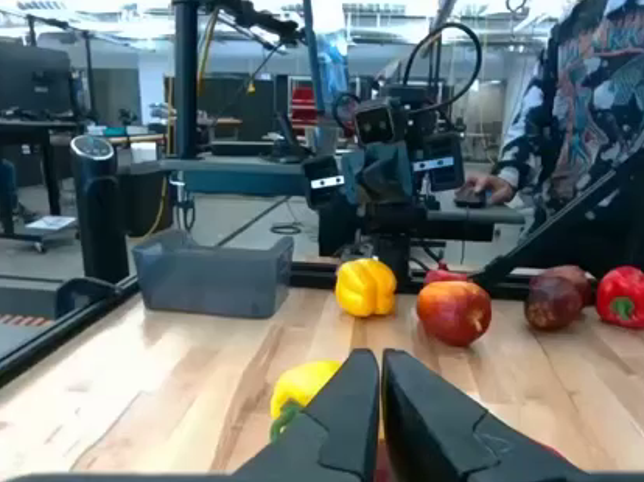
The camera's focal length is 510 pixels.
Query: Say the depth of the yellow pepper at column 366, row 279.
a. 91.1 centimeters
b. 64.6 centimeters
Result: b
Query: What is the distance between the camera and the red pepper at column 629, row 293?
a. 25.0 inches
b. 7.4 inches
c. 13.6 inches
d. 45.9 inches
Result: a
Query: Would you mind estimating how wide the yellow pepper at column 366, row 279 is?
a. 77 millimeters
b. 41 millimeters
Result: a
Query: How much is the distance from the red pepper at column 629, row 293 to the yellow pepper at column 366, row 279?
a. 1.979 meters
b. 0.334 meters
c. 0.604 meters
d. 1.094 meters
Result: b
